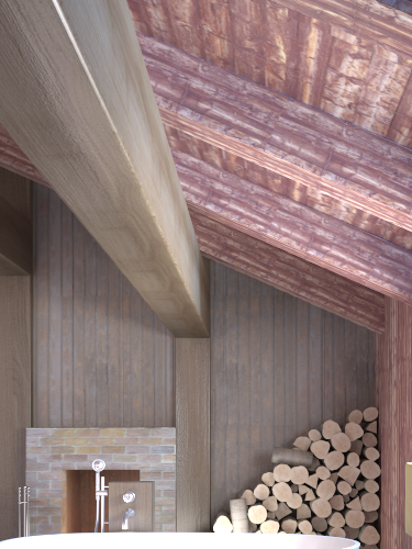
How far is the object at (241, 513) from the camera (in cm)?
700.7
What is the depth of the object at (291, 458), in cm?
707.6
